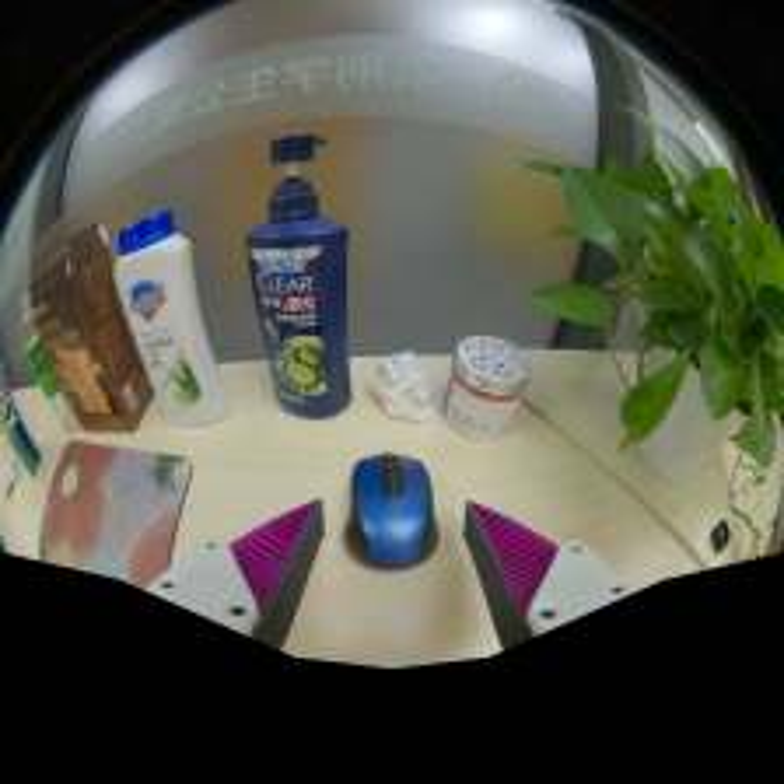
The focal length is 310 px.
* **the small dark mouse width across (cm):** 4.9
